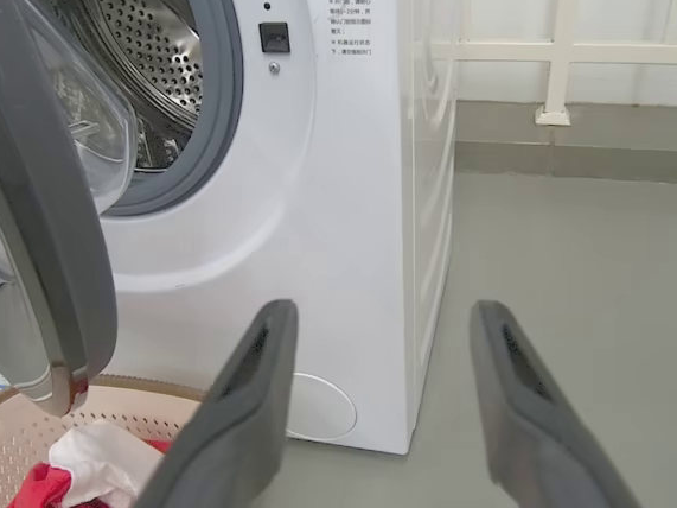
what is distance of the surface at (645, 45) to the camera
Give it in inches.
46.9

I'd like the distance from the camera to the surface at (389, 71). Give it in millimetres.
415

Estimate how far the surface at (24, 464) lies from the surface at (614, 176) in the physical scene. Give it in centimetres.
113.7

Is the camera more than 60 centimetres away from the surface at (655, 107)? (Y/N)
Y.

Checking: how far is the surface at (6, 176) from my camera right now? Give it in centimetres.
23.1

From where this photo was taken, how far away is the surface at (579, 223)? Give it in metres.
1.079

